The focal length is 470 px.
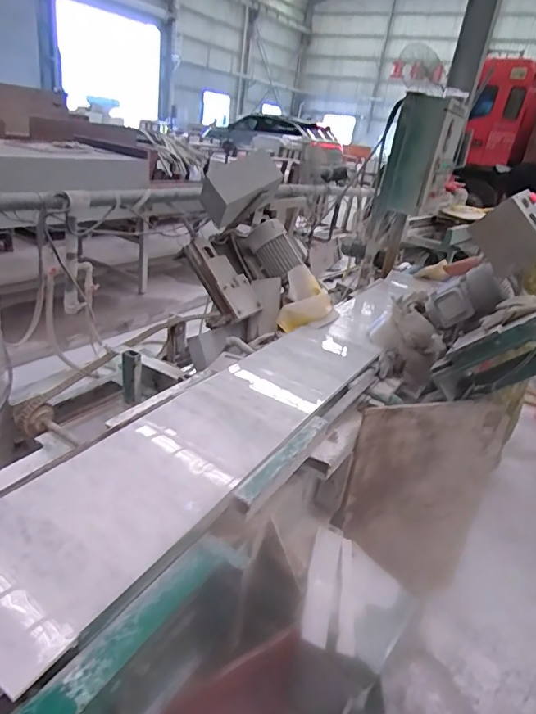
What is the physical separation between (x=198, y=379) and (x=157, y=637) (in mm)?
683

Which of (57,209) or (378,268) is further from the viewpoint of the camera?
(378,268)

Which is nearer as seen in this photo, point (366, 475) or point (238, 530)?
point (238, 530)

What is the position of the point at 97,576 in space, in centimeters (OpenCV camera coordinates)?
(-25.5, 32.9, 69.8)

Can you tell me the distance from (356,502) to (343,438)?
25.1cm

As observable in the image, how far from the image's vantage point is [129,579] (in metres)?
0.704

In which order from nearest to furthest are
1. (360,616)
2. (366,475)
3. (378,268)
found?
1. (360,616)
2. (366,475)
3. (378,268)

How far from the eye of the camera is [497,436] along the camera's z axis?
4.726ft

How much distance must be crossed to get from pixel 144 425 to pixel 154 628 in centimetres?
45.8

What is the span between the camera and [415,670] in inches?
52.70

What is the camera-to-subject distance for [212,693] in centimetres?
91.3

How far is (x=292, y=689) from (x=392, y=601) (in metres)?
0.327

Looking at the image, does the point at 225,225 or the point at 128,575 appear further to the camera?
the point at 225,225

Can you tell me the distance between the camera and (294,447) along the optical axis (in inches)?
41.60

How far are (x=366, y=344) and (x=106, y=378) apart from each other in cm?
129.5

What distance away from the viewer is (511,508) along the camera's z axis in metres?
1.962

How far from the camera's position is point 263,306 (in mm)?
1730

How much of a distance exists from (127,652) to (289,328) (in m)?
1.185

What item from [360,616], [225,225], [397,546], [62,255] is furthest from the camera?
[62,255]

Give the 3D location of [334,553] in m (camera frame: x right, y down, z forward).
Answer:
(0.178, 0.523, 1.241)

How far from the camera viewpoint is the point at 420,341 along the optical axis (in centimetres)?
153.2

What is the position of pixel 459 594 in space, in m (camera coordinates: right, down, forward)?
(0.661, 0.823, 1.608)

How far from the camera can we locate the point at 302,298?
5.541ft
